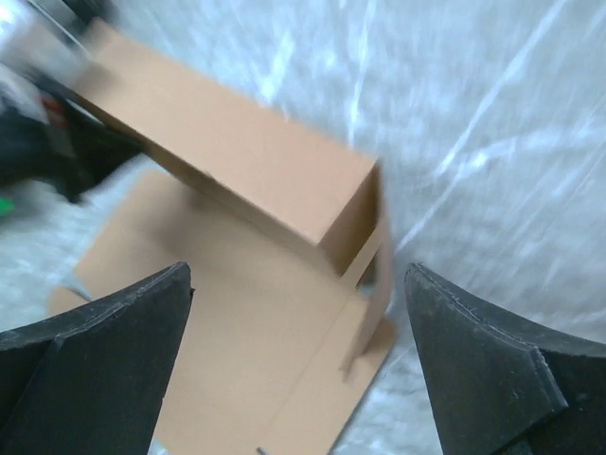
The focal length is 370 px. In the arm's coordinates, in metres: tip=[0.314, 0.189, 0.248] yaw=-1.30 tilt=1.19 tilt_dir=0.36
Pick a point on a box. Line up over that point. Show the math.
Box: at (272, 210)
Where the gripper would land: (361, 314)
Gap right in the image: about -0.034 m
Gap up in the image: about 0.051 m
Image right, in the arm's axes = (cos(yaw), sin(yaw)) = (cos(-1.30), sin(-1.30)) = (0.267, -0.964)
Image up, in the arm's axes = (-sin(yaw), cos(yaw)) = (0.964, 0.267)
Move = gap right * image right + gap up * image up = -0.034 * (0.267, -0.964) + 0.051 * (0.964, 0.267) = (0.040, 0.046) m
Target = tip + move = (0.314, 0.189) + (0.040, 0.046) = (0.354, 0.235) m
Distance to move = sqrt(0.040^2 + 0.046^2) = 0.061 m
Lined up already (within 0.02 m)? 0.061 >= 0.02, so no
